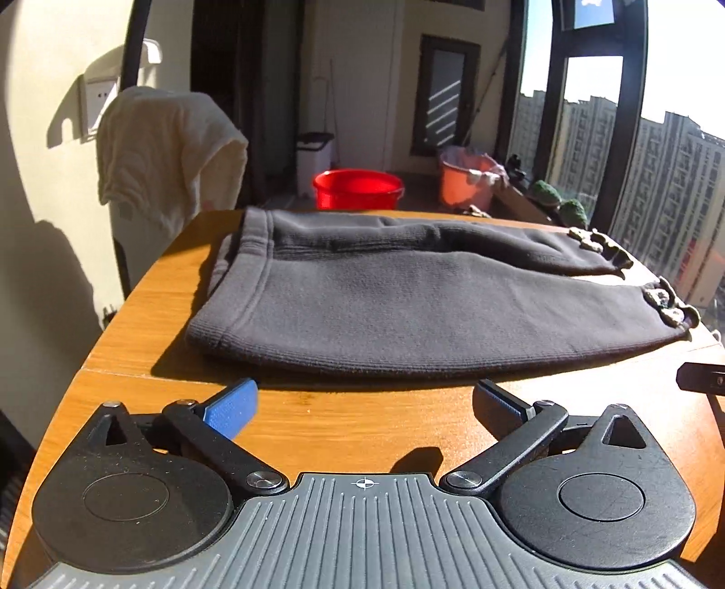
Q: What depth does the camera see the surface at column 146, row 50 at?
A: 350 millimeters
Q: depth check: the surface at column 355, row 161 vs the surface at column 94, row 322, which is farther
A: the surface at column 355, row 161
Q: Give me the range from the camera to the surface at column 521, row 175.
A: 1953 millimeters
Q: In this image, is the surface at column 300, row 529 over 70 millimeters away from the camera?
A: nope
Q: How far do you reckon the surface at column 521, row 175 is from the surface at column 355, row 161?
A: 1181 millimeters
